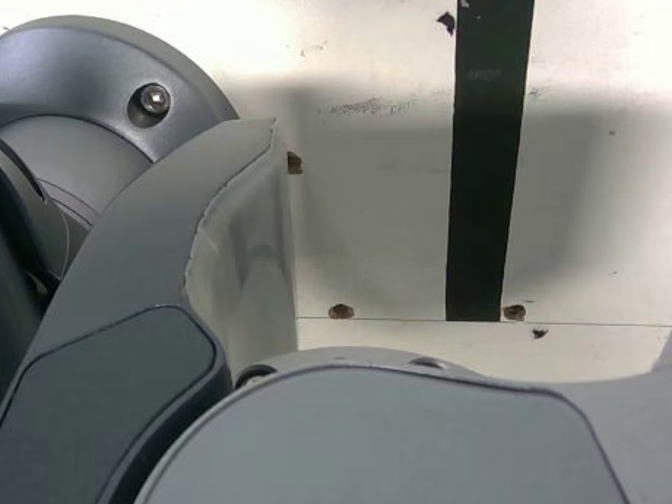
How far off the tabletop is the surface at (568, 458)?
13cm
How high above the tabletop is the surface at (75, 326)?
11cm
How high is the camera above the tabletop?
16cm
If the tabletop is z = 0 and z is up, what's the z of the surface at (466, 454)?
13cm
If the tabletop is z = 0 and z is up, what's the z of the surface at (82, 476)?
13cm
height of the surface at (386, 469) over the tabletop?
13cm
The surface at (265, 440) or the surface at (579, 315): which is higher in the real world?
the surface at (265, 440)
